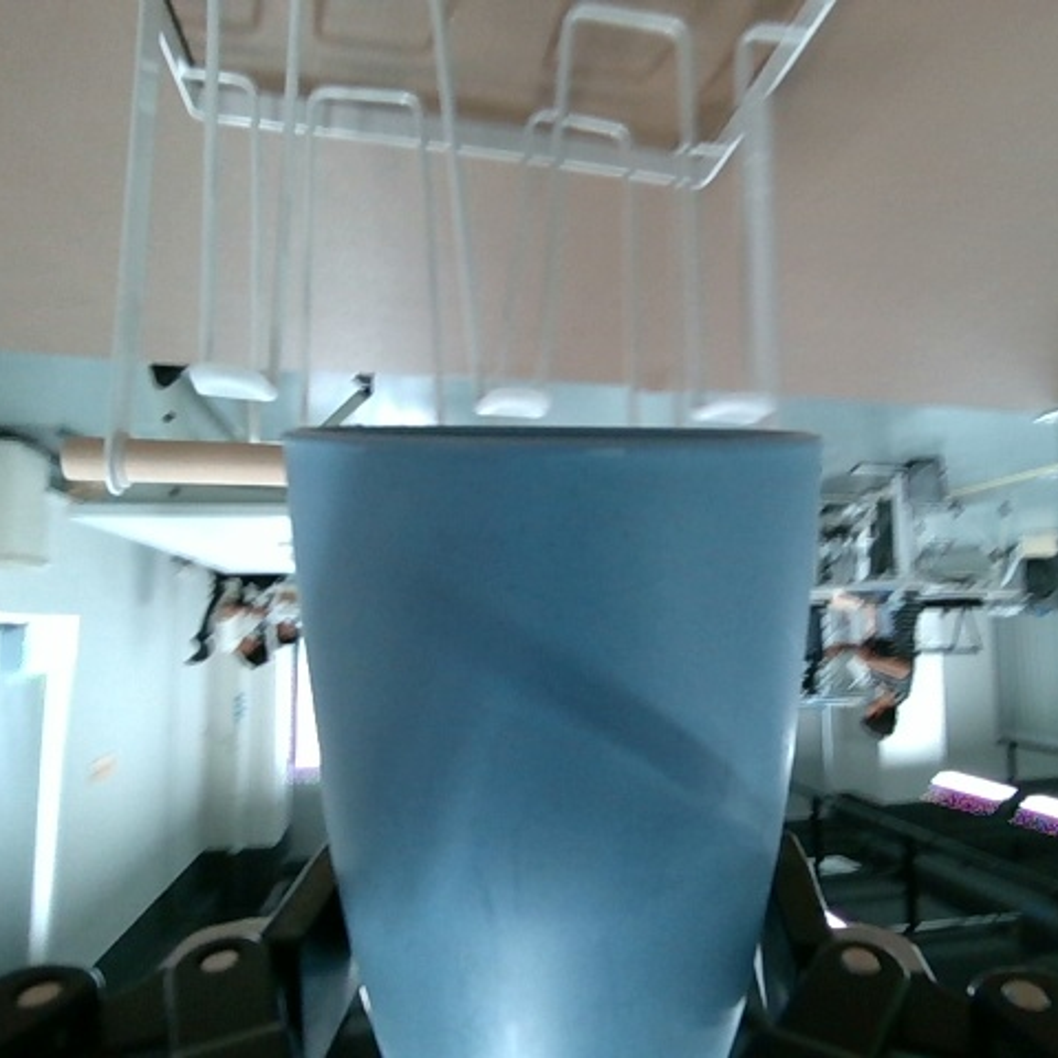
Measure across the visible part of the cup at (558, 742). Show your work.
Actual size ≈ 6.8 cm
Opposite edges: (320, 742), (792, 742)
Size in pixels = 792 - 320 = 472 px
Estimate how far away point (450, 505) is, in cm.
9.9
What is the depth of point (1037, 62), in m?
0.336
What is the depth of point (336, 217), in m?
0.450
